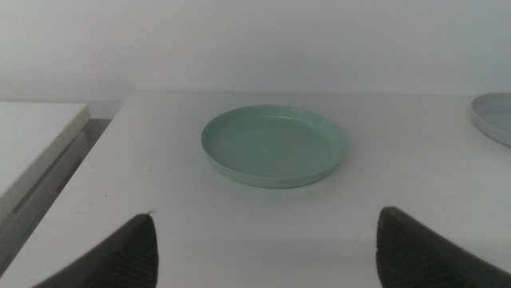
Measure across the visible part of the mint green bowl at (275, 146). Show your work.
Actual size: about 18.3 cm
Edge pixels: (203, 146), (346, 146)
Apparent size = 346 - 203 = 143 px
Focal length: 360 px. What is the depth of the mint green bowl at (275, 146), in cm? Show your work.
Depth = focal length * actual size / apparent size = 360 * 18.3 / 143 = 46.1 cm
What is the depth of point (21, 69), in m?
0.607
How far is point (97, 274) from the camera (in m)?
0.081
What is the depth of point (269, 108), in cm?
54.2
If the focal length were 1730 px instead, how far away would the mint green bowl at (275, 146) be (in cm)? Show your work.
Depth = focal length * actual size / apparent size = 1730 * 18.3 / 143 = 221.4 cm
